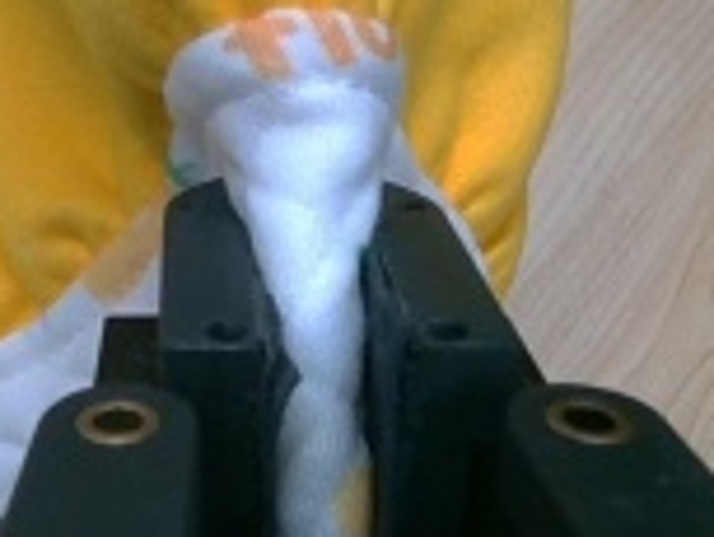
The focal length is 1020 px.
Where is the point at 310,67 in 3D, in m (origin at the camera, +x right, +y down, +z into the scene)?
(-0.004, -0.018, 0.088)

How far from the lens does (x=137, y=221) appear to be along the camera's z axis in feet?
0.396

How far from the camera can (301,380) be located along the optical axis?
3.39 inches

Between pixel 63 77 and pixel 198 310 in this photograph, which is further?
pixel 63 77

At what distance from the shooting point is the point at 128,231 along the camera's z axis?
0.122m

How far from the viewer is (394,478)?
0.081 meters

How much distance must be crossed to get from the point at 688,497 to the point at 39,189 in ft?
0.310

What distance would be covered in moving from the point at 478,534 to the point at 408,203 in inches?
1.21

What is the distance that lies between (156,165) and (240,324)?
0.144ft

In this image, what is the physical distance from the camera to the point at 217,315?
0.080 meters

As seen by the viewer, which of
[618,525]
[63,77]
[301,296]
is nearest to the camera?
[618,525]

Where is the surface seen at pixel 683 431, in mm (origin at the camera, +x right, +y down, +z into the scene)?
(86, 44, 295)

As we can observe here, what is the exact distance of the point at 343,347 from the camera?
0.088 meters

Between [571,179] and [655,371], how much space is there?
0.062 meters

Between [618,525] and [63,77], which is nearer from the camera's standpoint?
[618,525]

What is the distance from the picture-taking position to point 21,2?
134 mm

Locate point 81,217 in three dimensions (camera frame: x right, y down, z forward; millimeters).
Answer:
(-37, -7, 131)

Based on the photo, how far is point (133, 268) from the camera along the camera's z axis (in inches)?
4.52

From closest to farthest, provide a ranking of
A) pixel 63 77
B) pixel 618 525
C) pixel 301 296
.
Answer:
pixel 618 525, pixel 301 296, pixel 63 77

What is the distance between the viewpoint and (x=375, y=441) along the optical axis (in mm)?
84

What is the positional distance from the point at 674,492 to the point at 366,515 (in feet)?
0.086

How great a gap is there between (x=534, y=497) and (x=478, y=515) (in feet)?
0.040

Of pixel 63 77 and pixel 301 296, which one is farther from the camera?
pixel 63 77
